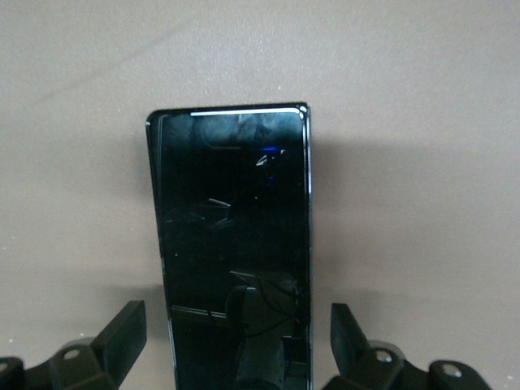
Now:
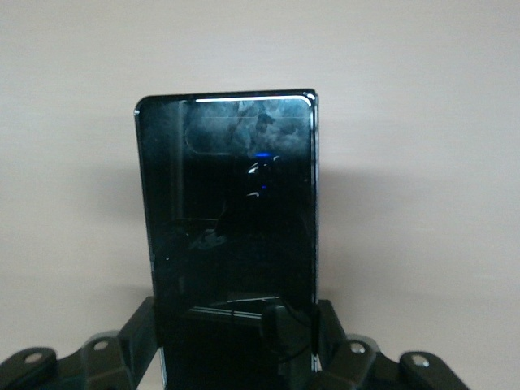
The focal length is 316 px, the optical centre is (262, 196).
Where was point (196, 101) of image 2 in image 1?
moved
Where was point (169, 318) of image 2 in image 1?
moved
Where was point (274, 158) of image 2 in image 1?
moved
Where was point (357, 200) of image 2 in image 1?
[31, 77]
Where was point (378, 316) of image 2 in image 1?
[76, 217]
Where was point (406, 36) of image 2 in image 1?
out of view
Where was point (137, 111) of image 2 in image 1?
moved
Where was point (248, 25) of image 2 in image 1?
out of view
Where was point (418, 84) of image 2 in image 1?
out of view
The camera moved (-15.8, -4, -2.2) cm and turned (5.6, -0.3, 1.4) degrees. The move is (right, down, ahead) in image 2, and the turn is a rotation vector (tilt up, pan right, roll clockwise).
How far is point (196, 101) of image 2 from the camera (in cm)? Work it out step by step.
Match in image 1: it moved, so can't triangulate
Depth: about 12.3 cm
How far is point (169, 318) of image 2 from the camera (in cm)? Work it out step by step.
Match in image 1: it moved, so can't triangulate
Depth: about 14.2 cm
